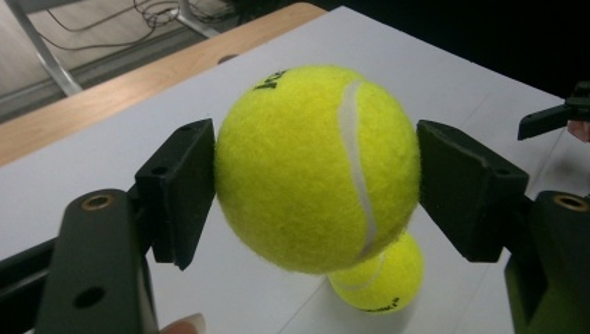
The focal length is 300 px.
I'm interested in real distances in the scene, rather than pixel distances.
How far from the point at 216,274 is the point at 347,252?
19.1cm

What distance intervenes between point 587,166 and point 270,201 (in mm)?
432

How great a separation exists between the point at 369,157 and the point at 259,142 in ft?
0.082

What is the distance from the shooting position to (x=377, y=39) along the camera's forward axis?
1.641 ft

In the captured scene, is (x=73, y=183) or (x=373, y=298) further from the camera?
(x=73, y=183)

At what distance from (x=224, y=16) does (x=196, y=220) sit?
217.6 centimetres

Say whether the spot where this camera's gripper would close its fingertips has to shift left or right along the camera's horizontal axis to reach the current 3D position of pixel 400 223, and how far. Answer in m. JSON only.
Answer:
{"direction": "right", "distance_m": 0.022}

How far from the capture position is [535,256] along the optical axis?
67 millimetres

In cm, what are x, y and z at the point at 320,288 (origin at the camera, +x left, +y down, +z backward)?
(-2.0, 9.5, -23.6)

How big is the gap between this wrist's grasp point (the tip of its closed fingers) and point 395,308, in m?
0.145

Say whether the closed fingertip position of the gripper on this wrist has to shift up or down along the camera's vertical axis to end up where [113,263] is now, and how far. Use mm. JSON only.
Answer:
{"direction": "down", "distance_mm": 22}

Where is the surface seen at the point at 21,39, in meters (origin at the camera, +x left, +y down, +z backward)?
(1.542, -0.720, -1.696)

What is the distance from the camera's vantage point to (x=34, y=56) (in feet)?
5.240

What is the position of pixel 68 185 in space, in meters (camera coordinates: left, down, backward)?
(0.213, 0.018, -0.283)

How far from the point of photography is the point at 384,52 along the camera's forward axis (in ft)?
1.569

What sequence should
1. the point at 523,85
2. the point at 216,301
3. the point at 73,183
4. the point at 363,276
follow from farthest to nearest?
the point at 523,85, the point at 73,183, the point at 216,301, the point at 363,276

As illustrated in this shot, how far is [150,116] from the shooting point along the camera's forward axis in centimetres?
34.8

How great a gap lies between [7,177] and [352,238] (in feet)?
1.186

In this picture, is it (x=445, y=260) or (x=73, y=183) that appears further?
(x=73, y=183)

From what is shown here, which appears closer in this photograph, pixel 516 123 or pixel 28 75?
pixel 516 123

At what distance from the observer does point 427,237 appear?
0.271m

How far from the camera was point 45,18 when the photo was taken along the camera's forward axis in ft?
6.084

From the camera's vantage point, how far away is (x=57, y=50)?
64.50 inches

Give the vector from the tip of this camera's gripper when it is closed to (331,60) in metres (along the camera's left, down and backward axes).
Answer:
(-0.051, -0.154, -0.342)

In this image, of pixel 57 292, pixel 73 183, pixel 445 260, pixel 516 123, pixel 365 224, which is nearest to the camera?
pixel 57 292

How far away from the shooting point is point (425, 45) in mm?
499

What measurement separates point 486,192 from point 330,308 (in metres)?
0.186
